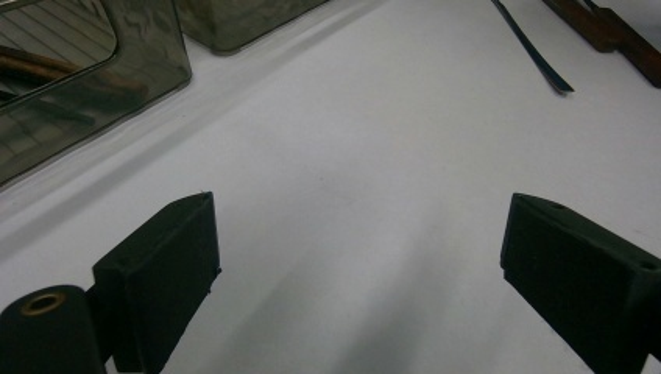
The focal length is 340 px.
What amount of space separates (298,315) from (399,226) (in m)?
0.058

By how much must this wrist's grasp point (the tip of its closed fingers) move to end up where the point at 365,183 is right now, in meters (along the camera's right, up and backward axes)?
(0.007, 0.010, -0.049)

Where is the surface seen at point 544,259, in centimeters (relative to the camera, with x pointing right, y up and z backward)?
(4.9, -1.7, -7.8)

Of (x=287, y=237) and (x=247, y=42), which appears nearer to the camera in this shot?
(x=287, y=237)

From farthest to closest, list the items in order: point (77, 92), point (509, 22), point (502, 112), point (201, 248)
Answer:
point (509, 22), point (502, 112), point (77, 92), point (201, 248)

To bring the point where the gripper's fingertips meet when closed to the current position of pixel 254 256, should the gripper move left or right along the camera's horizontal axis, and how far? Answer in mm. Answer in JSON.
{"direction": "left", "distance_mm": 40}

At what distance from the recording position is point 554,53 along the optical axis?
25.2 cm

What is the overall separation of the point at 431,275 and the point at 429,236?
0.018 meters

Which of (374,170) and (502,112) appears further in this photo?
(502,112)

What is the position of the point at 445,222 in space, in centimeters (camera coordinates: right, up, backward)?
(5.2, -1.6, -15.4)

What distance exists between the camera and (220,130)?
17.4 cm

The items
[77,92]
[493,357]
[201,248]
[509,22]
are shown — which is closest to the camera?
[201,248]

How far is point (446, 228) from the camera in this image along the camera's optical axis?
0.498 ft

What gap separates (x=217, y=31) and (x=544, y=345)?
222 mm

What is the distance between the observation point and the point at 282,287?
5.08 inches

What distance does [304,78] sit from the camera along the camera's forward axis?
0.206 meters

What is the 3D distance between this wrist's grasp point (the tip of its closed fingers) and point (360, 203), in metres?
0.042

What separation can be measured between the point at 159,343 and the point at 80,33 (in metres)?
0.230

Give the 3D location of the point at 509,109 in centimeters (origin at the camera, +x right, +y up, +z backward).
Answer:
(10.9, 4.8, -20.7)

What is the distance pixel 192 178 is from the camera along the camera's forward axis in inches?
6.10

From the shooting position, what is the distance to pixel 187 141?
0.168 metres

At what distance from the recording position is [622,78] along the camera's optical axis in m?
0.240

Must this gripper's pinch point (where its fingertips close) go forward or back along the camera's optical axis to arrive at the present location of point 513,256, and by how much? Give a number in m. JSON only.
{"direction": "back", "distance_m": 0.025}

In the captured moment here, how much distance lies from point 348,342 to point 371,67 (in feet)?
0.549

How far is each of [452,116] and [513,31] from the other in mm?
130

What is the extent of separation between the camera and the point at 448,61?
0.763 ft
